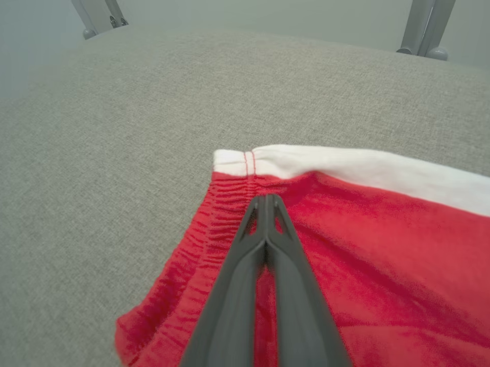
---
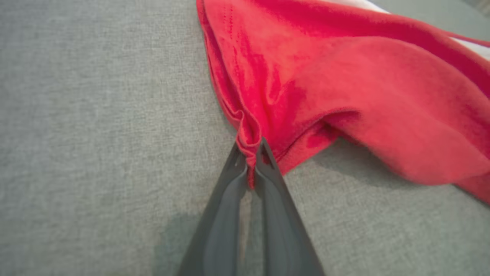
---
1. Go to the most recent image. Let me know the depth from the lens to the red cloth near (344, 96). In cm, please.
Depth: 9.1 cm.
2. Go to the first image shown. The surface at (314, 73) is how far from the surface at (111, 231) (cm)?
Roughly 21.7 cm.
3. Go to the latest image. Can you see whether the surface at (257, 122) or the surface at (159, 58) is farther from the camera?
The farther one is the surface at (159, 58).
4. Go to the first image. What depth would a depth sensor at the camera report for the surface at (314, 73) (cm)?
24.0 cm from the camera.
